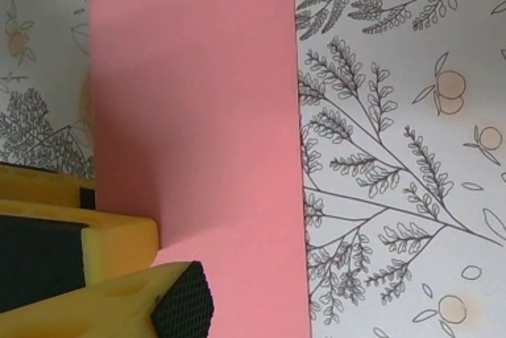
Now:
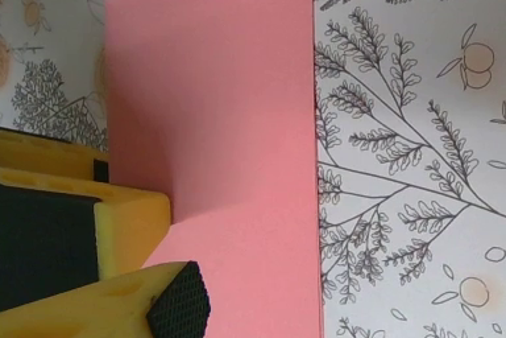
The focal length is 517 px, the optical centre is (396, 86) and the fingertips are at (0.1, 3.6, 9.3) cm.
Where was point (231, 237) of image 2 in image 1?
[219, 260]
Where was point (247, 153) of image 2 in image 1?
[232, 179]
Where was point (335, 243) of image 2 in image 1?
[318, 265]
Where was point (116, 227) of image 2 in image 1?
[104, 252]
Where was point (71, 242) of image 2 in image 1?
[59, 273]
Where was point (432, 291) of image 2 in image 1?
[413, 309]
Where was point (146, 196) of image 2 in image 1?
[134, 221]
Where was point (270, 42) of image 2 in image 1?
[253, 71]
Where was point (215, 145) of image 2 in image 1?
[201, 171]
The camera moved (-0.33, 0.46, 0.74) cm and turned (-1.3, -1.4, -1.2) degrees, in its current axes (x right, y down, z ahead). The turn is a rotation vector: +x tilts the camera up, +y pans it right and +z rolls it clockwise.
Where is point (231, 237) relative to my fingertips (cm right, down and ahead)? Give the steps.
Same point in image 1: (219, 260)
Lens distortion: small
Without the rotation = (219, 260) rotated by (1.3, 1.4, 1.2) degrees = (231, 242)
Disparity in y = 242 − 237 = 5 px, too small to triangulate
Estimated depth ≈ 19.1 cm
Right of the camera = (x − centre x) × depth / focal length = (231 − 396) × 19.1 / 517 = -6.1 cm
Down from the camera = (y − centre y) × depth / focal length = (237 − 86) × 19.1 / 517 = 5.6 cm
From the fingertips = (right, down, depth) − fingertips = (-6.1, 5.6, 19.1) − (0.1, 3.6, 9.3) = (-6.2, 2.0, 9.8) cm
If I closed now, would that point be between the fingertips? no
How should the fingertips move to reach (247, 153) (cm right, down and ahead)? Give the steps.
Same point in image 1: (232, 179)
Lens distortion: small
Without the rotation = (232, 179) rotated by (1.3, 1.4, 1.2) degrees = (245, 163)
Disparity in y = 163 − 153 = 10 px
Pixels from centre = 163 − 86 = 77 px
Depth = (focal length × move down − pixels from centre × move ahead) / disparity = (517 × 0.46 − 77 × 0.74) / 10 = (237.82 − 56.98) / 10 = 180.84 / 10 = 18.1 cm
Right of the camera = (x − centre x) × depth / focal length = (247 − 396) × 18.1 / 517 = -5.2 cm
Down from the camera = (y − centre y) × depth / focal length = (153 − 86) × 18.1 / 517 = 2.3 cm
From the fingertips = (right, down, depth) − fingertips = (-5.2, 2.3, 18.1) − (0.1, 3.6, 9.3) = (-5.3, -1.3, 8.8) cm
If I closed now, would that point be between the fingertips? no
